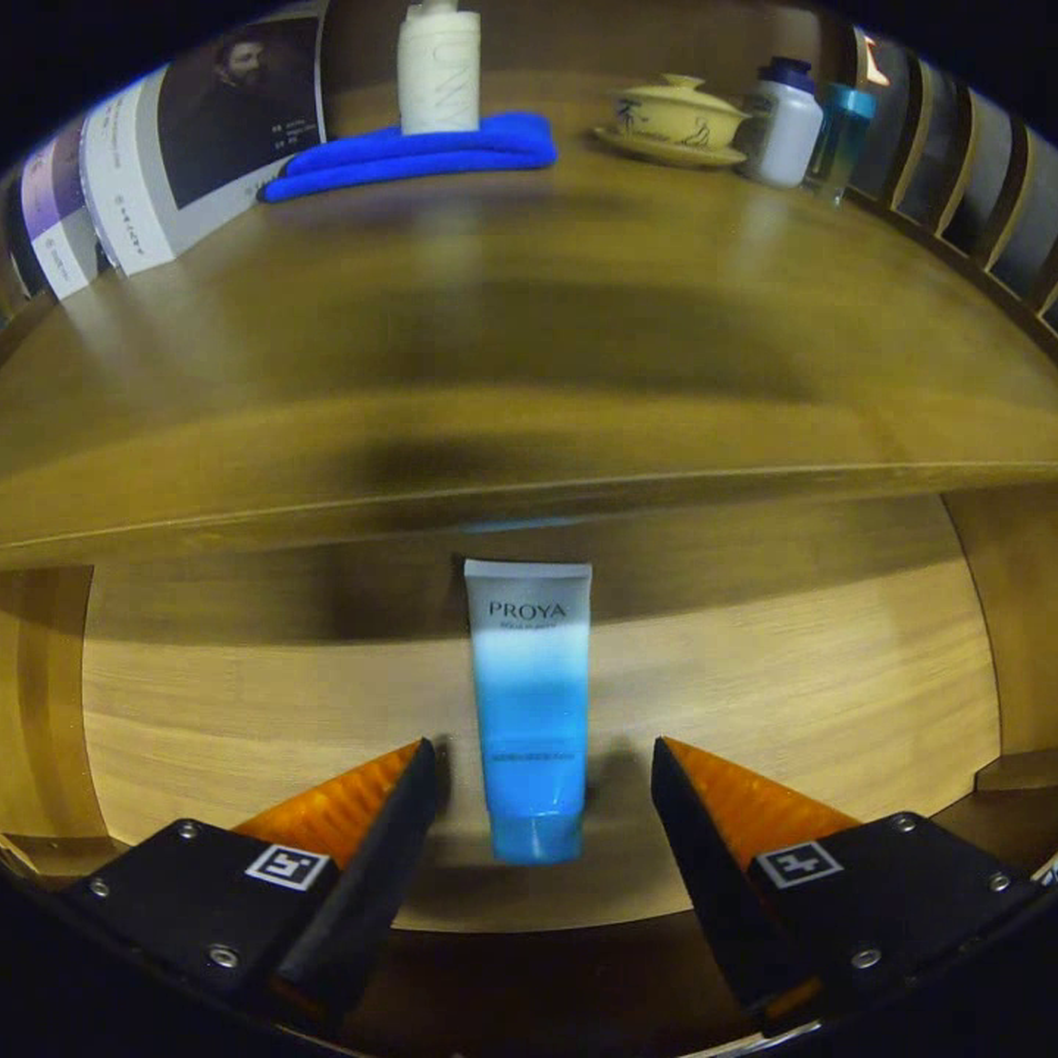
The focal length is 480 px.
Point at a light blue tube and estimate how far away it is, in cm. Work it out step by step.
Location: (525, 592)
Edge pixels: (478, 711), (587, 714)
Span in the image = √((587 − 478)² + (714 − 711)²) = 109 px
True span ≈ 3.6 cm
Depth = focal length × true span / span in the image = 480 × 3.6 / 109 = 15.9 cm
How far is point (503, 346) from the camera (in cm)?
8.9
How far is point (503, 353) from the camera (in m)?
0.088
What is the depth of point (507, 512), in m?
0.078
